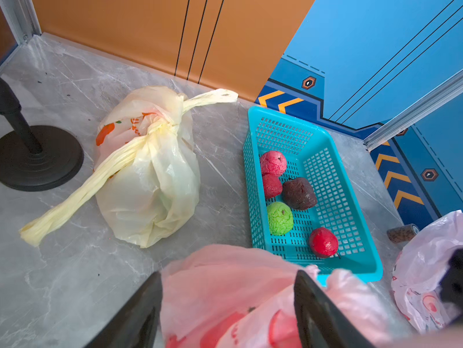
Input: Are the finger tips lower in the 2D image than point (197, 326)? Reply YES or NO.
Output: NO.
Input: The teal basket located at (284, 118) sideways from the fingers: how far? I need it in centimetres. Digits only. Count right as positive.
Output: 13.4
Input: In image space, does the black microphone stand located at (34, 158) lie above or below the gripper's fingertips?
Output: Above.
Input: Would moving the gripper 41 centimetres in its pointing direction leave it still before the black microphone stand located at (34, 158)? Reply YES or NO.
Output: NO.
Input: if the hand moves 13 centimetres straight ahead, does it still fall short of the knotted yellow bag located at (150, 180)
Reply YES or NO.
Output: YES.
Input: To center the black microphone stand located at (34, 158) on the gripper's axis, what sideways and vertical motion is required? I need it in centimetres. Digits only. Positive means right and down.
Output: -31.1, 3.5
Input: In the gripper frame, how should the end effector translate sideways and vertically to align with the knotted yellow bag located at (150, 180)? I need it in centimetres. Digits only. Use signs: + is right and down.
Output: -11.1, 4.5
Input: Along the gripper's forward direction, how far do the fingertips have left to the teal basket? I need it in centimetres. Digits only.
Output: 42.6
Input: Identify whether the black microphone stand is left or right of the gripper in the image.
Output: left
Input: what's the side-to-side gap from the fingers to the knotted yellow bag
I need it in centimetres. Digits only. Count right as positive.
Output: -11.1
